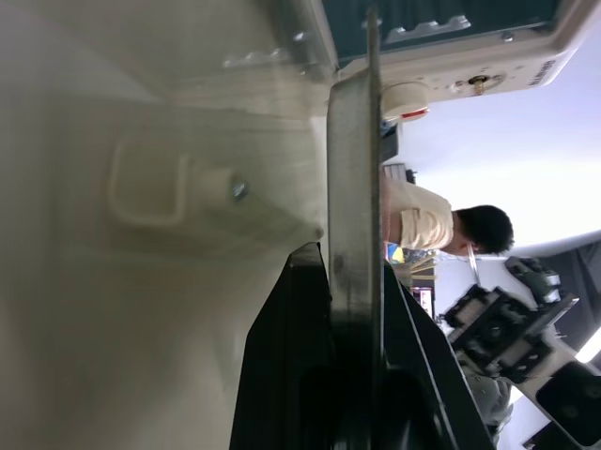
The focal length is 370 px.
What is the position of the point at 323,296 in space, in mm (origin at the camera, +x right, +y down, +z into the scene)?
(4, 13, 70)

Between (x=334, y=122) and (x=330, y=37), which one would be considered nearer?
(x=334, y=122)

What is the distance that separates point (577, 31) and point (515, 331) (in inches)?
7.90

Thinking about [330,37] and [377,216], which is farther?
[330,37]

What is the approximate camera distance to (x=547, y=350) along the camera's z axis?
9.79 inches

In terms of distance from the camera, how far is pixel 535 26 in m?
0.240

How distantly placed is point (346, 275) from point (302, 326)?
0.012 m

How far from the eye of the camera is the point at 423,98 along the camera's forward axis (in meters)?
0.301

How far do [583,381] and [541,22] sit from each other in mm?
236

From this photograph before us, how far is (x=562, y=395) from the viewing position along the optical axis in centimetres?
24.0

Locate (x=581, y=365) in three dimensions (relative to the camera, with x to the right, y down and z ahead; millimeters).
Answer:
(187, 93, 244)

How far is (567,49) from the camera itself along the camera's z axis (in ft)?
0.815

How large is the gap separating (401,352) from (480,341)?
0.234 meters

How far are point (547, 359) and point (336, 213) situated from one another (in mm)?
263

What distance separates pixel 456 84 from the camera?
293 mm

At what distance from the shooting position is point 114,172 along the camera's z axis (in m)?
0.079

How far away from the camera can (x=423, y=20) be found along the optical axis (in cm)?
24.9

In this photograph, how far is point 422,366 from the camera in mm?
60

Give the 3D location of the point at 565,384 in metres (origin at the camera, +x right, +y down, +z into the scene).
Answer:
(0.174, 0.105, 0.241)

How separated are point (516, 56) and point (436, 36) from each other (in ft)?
0.198
